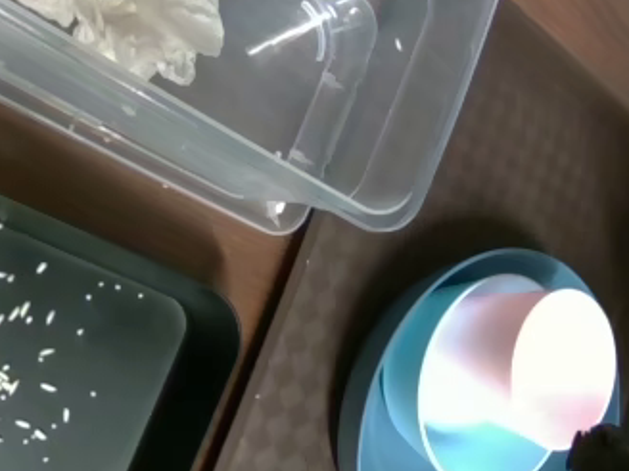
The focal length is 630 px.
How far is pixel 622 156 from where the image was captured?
0.476 m

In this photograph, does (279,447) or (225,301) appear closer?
(225,301)

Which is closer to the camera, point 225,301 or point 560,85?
point 225,301

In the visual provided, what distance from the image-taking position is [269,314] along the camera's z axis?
12.69 inches

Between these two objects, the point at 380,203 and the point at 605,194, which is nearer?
the point at 380,203

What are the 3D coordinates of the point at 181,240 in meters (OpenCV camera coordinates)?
(-0.064, 0.002, 0.296)

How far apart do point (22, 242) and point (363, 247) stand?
179mm

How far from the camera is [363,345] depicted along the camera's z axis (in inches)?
13.46

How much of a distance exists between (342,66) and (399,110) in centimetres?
7.7

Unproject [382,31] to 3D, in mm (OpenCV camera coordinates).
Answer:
(34, -103, 316)

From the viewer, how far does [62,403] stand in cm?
26.7

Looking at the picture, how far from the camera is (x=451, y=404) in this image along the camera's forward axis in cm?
33.3

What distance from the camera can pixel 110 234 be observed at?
27.7cm

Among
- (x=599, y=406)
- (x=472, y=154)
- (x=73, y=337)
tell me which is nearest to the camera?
(x=73, y=337)

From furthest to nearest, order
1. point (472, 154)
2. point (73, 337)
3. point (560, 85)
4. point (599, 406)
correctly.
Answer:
point (560, 85)
point (472, 154)
point (599, 406)
point (73, 337)

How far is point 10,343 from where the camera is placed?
0.835 ft

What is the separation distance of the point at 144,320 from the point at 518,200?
0.259 meters

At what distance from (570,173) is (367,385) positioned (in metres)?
0.232

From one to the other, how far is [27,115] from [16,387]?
0.380 feet

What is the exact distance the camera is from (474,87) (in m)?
0.395

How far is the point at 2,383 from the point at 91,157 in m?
0.104

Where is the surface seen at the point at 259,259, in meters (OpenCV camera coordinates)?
(-0.028, 0.012, 0.319)

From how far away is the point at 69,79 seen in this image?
22.8cm
